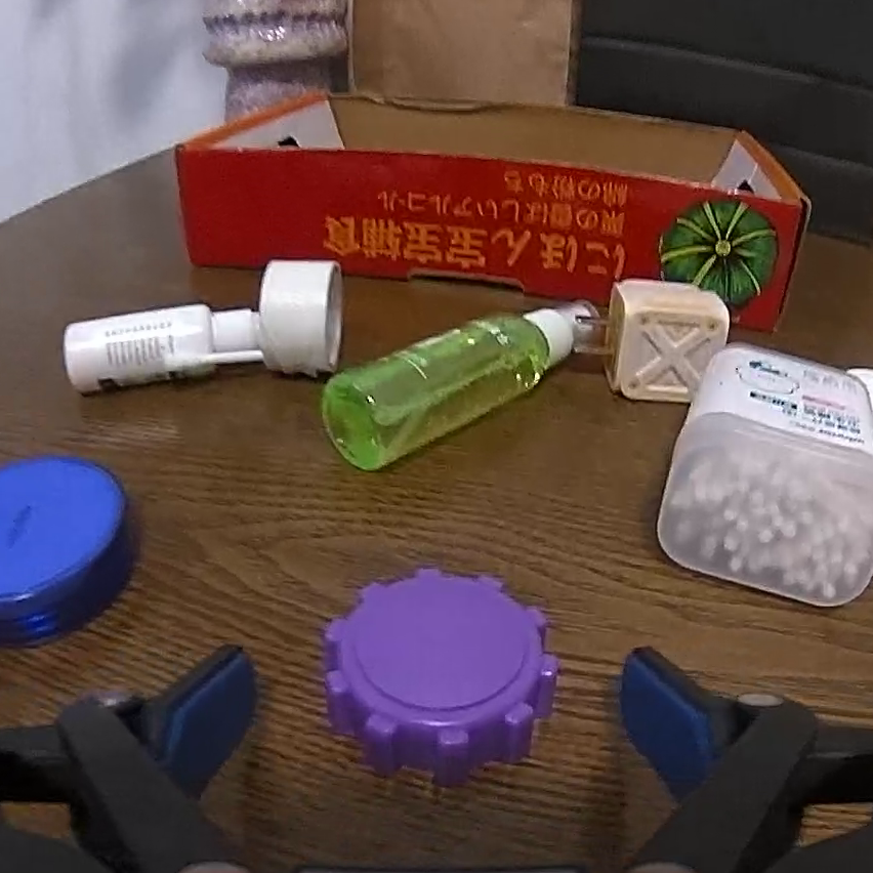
Question: If the arm slides the flat blue lid to the right in the image, does that move it away from or toward the cream cube @ <666, 340>?
Answer: Toward.

Question: To guard the purple toothed cap @ <441, 689> against a sideways collision with the flat blue lid, on which side of the purple toothed cap @ <441, 689> should a bumper go, right or left?
Answer: Left.

Question: To guide a person at the camera from the purple toothed cap @ <441, 689> to the cream cube @ <666, 340>, do I say go left or right?
Answer: Right.

Question: Does the purple toothed cap @ <441, 689> miss out on being the less distant of it and the cream cube @ <666, 340> from the lens?
Answer: No.

Question: If a horizontal line swept down the image from its top edge, which would it touch first, the flat blue lid or the white spray bottle @ <143, 350>?
Answer: The white spray bottle.

